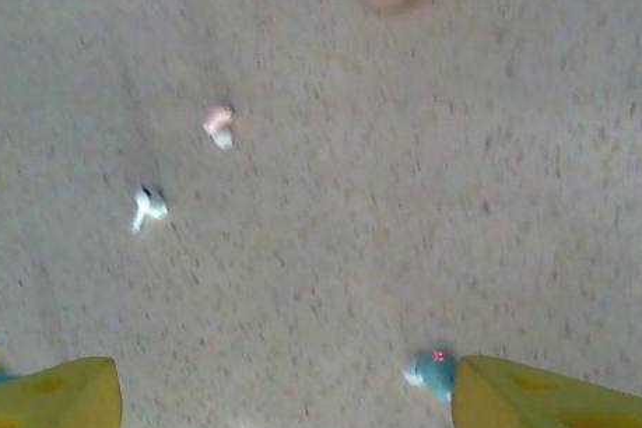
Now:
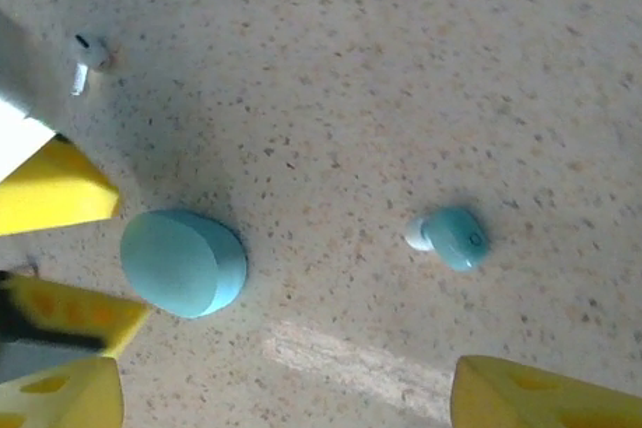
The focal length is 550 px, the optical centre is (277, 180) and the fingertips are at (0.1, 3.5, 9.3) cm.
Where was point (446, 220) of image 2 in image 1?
[434, 361]
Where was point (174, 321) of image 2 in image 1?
out of view
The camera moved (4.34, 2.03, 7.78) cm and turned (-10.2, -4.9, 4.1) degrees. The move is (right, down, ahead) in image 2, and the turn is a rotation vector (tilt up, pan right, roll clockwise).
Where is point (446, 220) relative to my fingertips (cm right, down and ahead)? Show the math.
Match in image 1: (434, 361)
Lens distortion: small
With the camera's turn undone = (434, 361) rotated by (10.2, 4.9, -4.1) degrees = (488, 248)
Shift in x = 488 - 446 = 42 px
Pixels from centre = 488 - 277 = 211 px
Depth = (focal length * move right - pixels from centre * move ahead) / shift = (550 * 4.34 - 211 * 7.78) / 42 = (2387 - 1641.58) / 42 = 745.42 / 42 = 17.7 cm
Right of the camera = (x - centre x) * depth / focal length = (446 - 277) * 17.7 / 550 = 5.4 cm
Down from the camera = (y - centre y) * depth / focal length = (220 - 180) * 17.7 / 550 = 1.3 cm
From the fingertips = (right, down, depth) - fingertips = (5.4, 1.3, 17.7) - (0.1, 3.5, 9.3) = (5.3, -2.2, 8.4) cm
Between the fingers? no
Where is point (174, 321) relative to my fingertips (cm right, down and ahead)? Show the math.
Match in image 1: out of view, so can't triangulate
Estimated depth ≈ 26.8 cm
Right of the camera = (x - centre x) * depth / focal length = (174 - 277) * 26.8 / 550 = -5.0 cm
Down from the camera = (y - centre y) * depth / focal length = (321 - 180) * 26.8 / 550 = 6.9 cm
From the fingertips = (right, down, depth) - fingertips = (-5.0, 6.9, 26.8) - (0.1, 3.5, 9.3) = (-5.1, 3.4, 17.5) cm
Between the fingers? no
